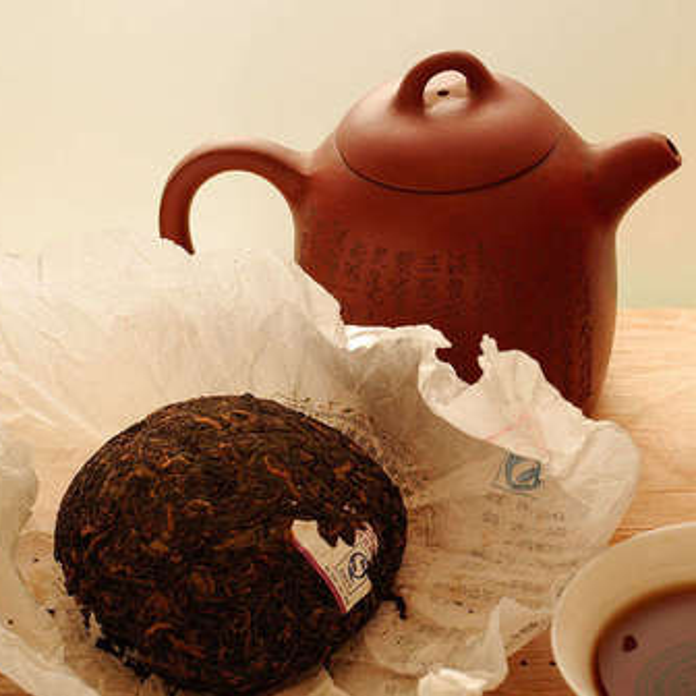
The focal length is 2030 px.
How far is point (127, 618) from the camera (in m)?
0.473
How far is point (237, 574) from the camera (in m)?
0.467
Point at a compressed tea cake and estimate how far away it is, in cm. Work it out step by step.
Location: (228, 545)
Opposite edges: (54, 554), (402, 533)
Size in pixels = √((402 − 54)² + (554 − 533)²) = 349 px
Real size ≈ 8.2 cm
Distance = focal length × real size ÷ size in pixels = 2030 × 8.2 ÷ 349 = 47.7 cm
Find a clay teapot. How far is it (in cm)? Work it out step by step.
Location: (458, 214)
Opposite edges: (193, 152), (612, 255)
Size in pixels = √((612 − 193)² + (255 − 152)²) = 431 px
Real size ≈ 11.6 cm
Distance = focal length × real size ÷ size in pixels = 2030 × 11.6 ÷ 431 = 54.6 cm
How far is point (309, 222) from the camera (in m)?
0.561
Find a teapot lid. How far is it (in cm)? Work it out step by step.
Location: (446, 129)
Opposite edges: (336, 139), (558, 119)
Size in pixels = √((558 − 336)² + (139 − 119)²) = 223 px
Real size ≈ 6.0 cm
Distance = focal length × real size ÷ size in pixels = 2030 × 6.0 ÷ 223 = 54.6 cm
